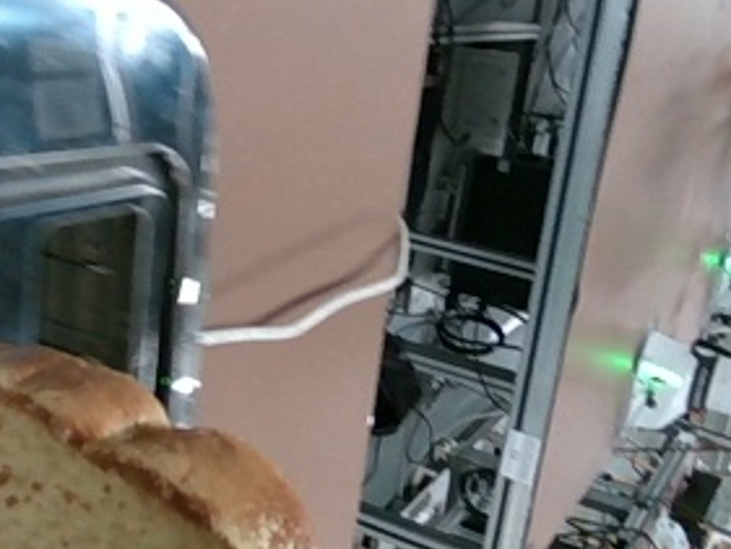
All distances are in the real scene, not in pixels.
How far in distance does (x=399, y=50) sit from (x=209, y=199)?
494mm

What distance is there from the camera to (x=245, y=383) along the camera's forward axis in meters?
0.65

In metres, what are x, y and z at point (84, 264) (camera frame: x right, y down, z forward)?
(-0.066, -0.002, 0.233)

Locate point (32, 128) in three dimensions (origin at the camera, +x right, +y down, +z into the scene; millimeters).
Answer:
(-66, -29, 197)

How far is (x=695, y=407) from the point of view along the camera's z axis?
2.01 metres

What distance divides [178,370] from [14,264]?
0.07m

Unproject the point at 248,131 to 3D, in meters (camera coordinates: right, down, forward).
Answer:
(-0.068, -0.082, 0.585)

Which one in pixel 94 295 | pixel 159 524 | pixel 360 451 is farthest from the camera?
pixel 360 451

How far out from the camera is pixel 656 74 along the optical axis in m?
1.48

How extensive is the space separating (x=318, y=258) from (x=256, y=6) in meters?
0.20

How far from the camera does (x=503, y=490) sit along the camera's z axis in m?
1.52

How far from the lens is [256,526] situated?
0.507 feet

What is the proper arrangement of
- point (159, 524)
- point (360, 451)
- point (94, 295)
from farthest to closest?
point (360, 451), point (94, 295), point (159, 524)

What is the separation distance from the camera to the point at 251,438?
0.67 metres

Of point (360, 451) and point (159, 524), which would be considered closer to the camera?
point (159, 524)

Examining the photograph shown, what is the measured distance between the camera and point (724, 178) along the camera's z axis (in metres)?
2.31

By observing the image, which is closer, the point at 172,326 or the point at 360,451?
the point at 172,326

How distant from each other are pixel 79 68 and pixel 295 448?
0.56 metres

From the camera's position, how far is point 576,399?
158.4 centimetres

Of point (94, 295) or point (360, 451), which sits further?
point (360, 451)

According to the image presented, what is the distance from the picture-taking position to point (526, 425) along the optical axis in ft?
4.83

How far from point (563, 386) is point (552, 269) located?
7.32 inches

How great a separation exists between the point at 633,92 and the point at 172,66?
1238mm
